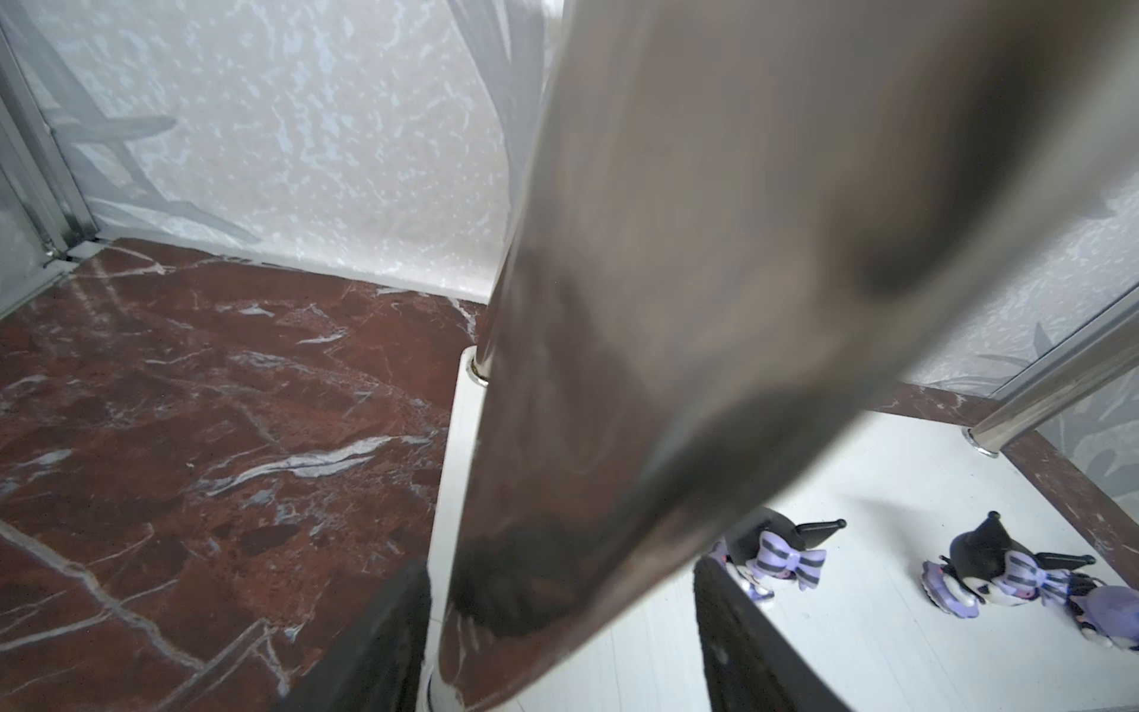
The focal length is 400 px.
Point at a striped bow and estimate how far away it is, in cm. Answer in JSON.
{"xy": [777, 559], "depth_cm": 17.1}
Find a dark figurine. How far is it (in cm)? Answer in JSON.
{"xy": [990, 572], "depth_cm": 20.9}
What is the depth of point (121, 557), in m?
0.20
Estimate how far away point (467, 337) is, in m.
0.38
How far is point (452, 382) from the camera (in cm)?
33.6
